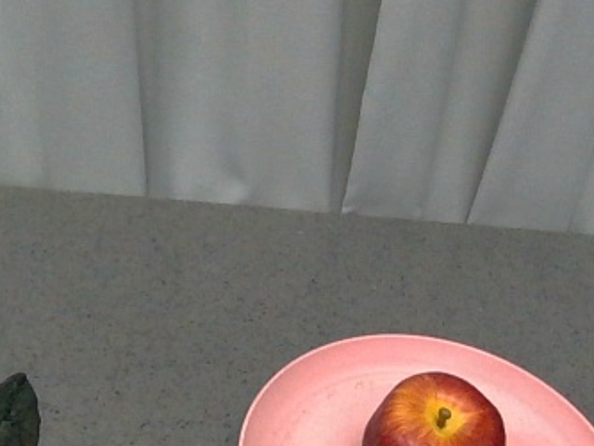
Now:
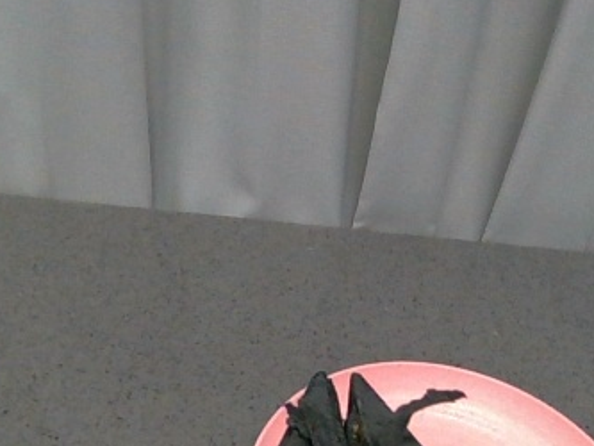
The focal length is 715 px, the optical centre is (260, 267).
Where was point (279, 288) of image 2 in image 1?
[270, 270]
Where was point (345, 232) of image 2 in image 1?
[334, 217]
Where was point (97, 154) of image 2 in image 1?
[91, 144]
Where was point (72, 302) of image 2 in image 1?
[69, 285]
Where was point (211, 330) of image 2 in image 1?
[205, 310]
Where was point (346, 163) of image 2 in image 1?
[334, 149]
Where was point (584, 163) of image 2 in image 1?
[563, 145]
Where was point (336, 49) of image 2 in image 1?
[322, 37]
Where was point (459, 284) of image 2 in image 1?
[444, 264]
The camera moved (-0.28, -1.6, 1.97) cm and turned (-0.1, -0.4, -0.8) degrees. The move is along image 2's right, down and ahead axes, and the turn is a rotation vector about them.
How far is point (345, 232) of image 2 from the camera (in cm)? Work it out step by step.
Match in image 1: (334, 217)
Lens distortion: small
With the camera's turn undone = (334, 217) rotated by (0.1, 0.4, 0.8) degrees = (340, 217)
Parallax in y = 217 - 232 = -15 px
Pixels from centre = 217 - 267 = -50 px
Depth = (focal length * move down - pixels from centre * move ahead) / parallax = (715 * (-1.6) - (-50) * 1.97) / (-15) = (-1144 - (-98.5)) / (-15) = -1045.5 / (-15) = 69.7 cm
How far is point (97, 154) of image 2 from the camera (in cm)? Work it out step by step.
Match in image 1: (91, 144)
Lens distortion: small
With the camera's turn undone = (91, 144) rotated by (0.1, 0.4, 0.8) degrees = (98, 141)
Parallax in y = 141 - 154 = -13 px
Pixels from centre = 141 - 267 = -126 px
Depth = (focal length * move down - pixels from centre * move ahead) / parallax = (715 * (-1.6) - (-126) * 1.97) / (-13) = (-1144 - (-248.22)) / (-13) = -895.78 / (-13) = 68.9 cm
